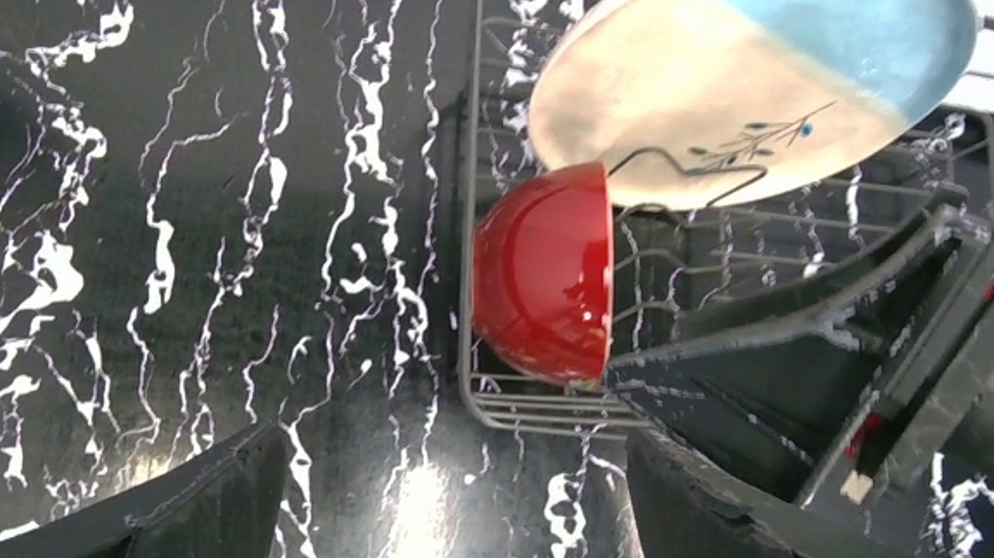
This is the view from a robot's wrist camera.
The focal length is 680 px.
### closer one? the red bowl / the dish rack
the red bowl

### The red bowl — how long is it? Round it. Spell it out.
ten centimetres

